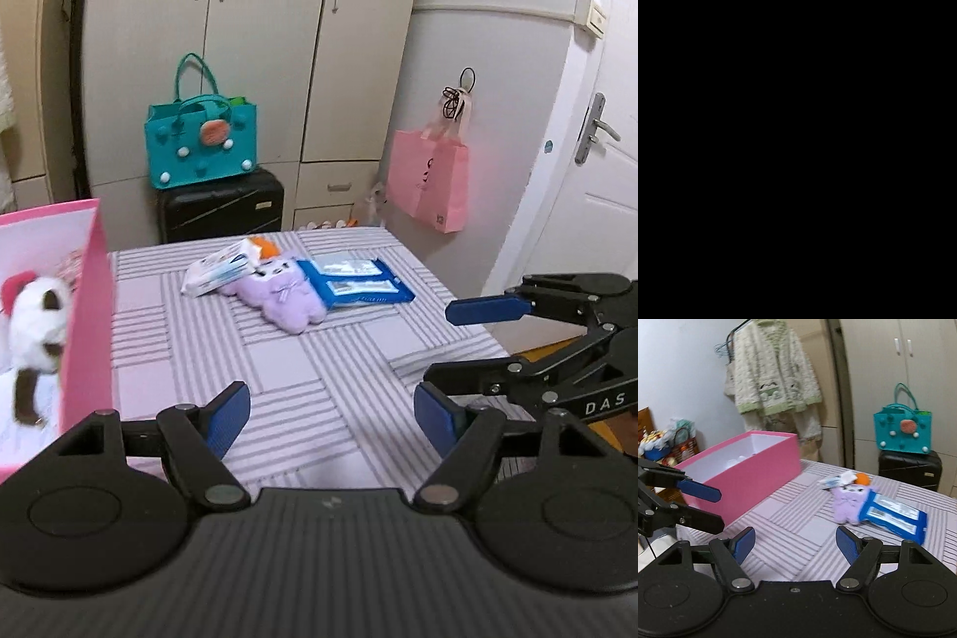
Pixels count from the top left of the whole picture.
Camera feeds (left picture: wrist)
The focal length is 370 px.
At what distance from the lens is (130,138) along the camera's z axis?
0.86 meters

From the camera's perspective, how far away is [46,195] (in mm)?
909

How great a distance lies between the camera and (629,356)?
124mm

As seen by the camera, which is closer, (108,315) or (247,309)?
(108,315)

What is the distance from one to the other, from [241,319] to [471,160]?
88.3cm

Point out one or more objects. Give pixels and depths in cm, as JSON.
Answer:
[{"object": "pink box", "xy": [84, 314], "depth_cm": 22.6}, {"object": "striped table", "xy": [325, 373], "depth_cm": 33.6}, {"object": "black suitcase", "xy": [222, 206], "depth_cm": 91.8}, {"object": "pink bag", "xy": [428, 184], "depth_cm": 102.4}, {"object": "white packet", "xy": [219, 267], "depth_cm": 36.7}, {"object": "blue packet", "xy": [354, 285], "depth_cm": 40.4}]

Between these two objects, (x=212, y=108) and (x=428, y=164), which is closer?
(x=212, y=108)

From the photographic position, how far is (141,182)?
963 millimetres

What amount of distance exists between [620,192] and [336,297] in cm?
120.5

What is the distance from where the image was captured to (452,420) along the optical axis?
0.11 metres

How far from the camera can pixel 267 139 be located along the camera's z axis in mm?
1073

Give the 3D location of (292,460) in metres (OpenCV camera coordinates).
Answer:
(-0.020, 0.108, 0.265)

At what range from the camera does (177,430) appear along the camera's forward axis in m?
0.09

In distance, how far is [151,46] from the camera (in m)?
0.71

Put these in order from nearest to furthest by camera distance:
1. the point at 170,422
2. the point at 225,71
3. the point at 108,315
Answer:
1. the point at 170,422
2. the point at 108,315
3. the point at 225,71

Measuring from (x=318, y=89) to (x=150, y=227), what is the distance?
70.6 centimetres

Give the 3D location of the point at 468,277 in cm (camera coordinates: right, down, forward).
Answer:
(45.5, -12.6, 105.2)

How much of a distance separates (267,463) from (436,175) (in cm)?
97.8
